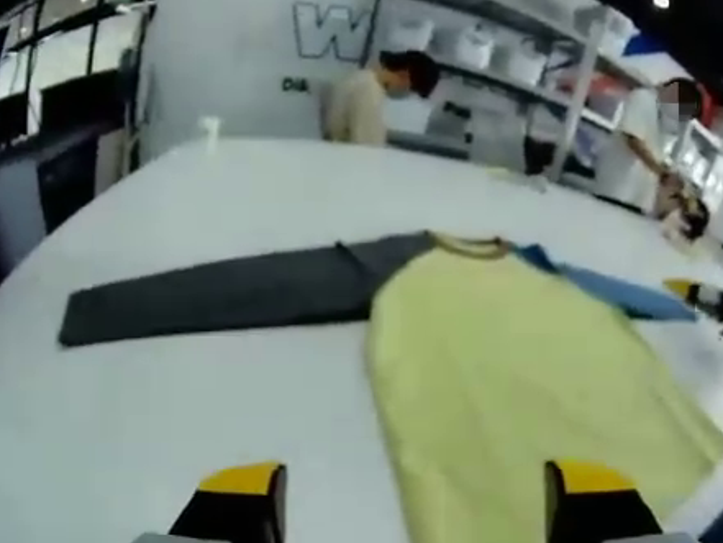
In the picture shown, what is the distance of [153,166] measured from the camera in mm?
718

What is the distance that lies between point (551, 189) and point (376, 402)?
1199 mm

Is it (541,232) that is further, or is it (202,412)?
(541,232)

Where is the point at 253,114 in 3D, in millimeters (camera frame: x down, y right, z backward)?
(-1215, -861, -2416)

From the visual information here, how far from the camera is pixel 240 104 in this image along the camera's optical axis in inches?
92.07

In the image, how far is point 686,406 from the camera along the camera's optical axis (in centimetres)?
23.7

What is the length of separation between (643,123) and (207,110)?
8.961 feet

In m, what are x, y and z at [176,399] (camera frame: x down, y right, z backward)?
(0.084, -0.135, -0.211)

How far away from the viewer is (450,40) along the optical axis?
1.942 meters

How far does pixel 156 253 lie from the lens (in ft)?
1.231

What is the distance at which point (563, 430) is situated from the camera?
0.217 m

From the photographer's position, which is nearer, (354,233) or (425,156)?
(354,233)

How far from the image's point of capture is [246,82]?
2.272m

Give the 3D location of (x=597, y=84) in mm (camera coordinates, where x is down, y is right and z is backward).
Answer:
(-1858, 2087, -2378)

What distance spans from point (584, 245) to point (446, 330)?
0.527 metres

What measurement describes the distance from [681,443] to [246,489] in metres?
0.366

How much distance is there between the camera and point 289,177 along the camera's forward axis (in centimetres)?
68.6

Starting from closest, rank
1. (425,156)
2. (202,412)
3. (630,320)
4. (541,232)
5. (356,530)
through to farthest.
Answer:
(356,530) < (202,412) < (630,320) < (541,232) < (425,156)

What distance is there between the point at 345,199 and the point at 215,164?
36.5 cm

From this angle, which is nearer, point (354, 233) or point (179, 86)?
point (354, 233)

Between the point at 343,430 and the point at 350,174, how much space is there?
0.637 meters

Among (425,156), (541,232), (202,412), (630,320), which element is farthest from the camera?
(425,156)

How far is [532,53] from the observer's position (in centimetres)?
187.9
